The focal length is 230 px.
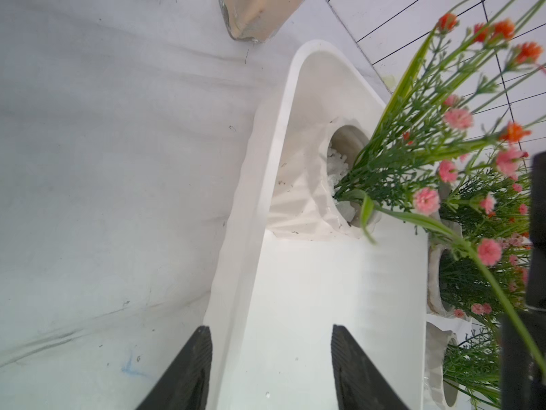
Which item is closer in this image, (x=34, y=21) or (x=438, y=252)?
(x=34, y=21)

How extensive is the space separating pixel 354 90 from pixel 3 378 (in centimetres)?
28.1

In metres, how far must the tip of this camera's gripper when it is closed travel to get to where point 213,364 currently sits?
0.039

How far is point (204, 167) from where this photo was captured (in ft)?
0.588

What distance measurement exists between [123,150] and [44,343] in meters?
0.106

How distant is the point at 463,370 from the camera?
25.9 cm

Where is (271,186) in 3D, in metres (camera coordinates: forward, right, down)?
(0.129, -0.001, -0.010)

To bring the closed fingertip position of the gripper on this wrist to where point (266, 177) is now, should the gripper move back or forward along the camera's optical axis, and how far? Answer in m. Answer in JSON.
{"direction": "forward", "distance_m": 0.033}

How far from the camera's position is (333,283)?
0.267m

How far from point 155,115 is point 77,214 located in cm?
7.6

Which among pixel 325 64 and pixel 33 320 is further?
pixel 325 64

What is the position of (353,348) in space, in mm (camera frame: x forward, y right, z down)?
(80, 27, 46)

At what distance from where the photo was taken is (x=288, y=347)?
21.8 centimetres

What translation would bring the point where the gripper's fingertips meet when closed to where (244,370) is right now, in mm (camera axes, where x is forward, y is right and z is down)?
(90, -20, 75)

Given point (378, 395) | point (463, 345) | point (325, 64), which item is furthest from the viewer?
point (463, 345)

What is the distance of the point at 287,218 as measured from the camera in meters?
0.173

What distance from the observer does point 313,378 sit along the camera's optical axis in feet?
0.780

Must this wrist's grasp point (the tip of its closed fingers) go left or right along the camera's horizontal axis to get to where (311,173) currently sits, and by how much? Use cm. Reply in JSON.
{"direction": "right", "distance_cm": 2.8}

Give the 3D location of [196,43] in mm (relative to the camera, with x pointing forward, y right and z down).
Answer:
(181, -62, -120)

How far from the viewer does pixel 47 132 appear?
0.121m

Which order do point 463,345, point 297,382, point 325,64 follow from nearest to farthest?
point 325,64 < point 297,382 < point 463,345

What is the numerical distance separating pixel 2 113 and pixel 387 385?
196mm

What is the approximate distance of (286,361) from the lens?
0.707 feet

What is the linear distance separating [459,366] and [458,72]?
30.1 cm

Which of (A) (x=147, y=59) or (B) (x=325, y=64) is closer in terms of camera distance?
(A) (x=147, y=59)

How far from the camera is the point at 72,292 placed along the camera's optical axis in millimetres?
123
